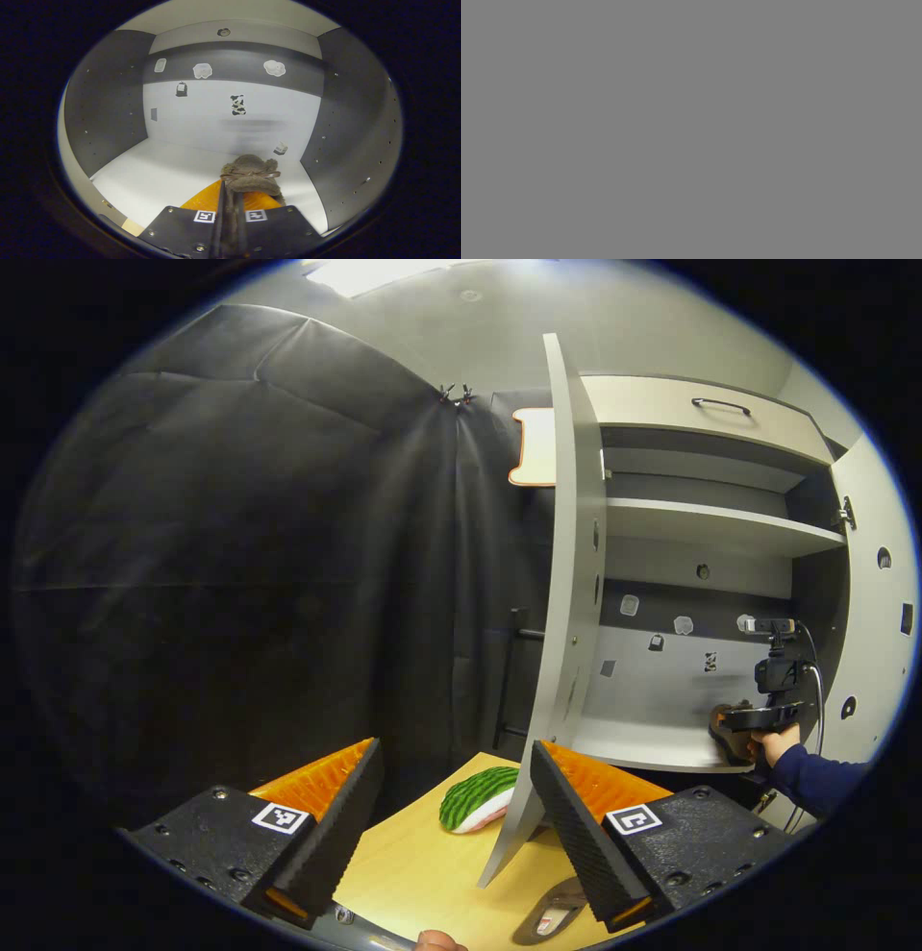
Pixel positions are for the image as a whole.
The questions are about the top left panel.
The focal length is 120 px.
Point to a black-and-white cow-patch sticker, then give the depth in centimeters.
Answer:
(237, 105), 25.3 centimeters

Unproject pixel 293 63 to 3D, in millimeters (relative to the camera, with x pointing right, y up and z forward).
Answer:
(142, 175, 191)

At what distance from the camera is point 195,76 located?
0.229 m

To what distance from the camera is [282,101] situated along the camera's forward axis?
0.237 meters

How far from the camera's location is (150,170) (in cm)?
20.4

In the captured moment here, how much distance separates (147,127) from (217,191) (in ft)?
1.106

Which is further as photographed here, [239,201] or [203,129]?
[203,129]

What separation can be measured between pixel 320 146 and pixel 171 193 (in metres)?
0.338

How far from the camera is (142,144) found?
0.287 meters

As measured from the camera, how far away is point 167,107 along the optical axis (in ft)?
0.889

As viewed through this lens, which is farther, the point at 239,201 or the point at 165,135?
the point at 165,135

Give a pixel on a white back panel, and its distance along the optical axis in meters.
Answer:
[230,118], 0.269 meters

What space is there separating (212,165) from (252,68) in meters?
0.263

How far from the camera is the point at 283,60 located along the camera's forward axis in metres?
0.193

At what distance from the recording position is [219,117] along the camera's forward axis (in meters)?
0.270

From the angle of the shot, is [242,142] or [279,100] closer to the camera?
[279,100]

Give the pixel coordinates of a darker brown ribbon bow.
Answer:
(250, 175)

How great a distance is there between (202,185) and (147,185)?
4.50 inches

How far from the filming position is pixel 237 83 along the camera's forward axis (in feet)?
0.760

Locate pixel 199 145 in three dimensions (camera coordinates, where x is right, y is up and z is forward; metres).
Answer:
(-0.085, -0.042, 0.312)
